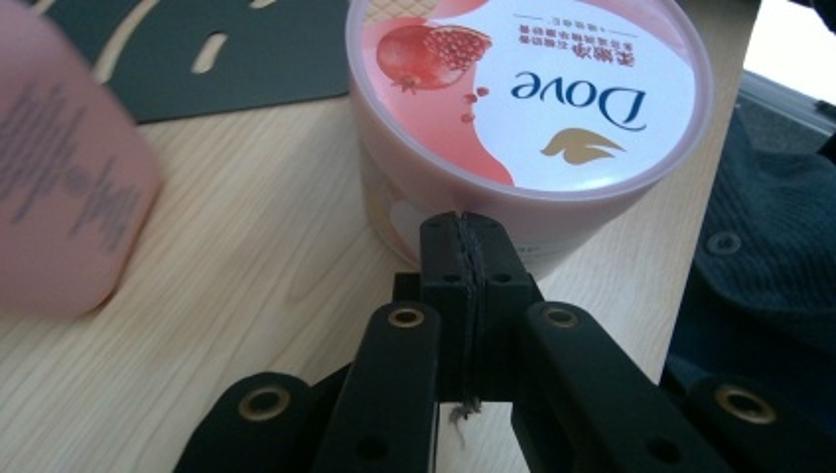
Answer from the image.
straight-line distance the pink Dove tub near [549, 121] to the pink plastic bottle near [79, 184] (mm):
129
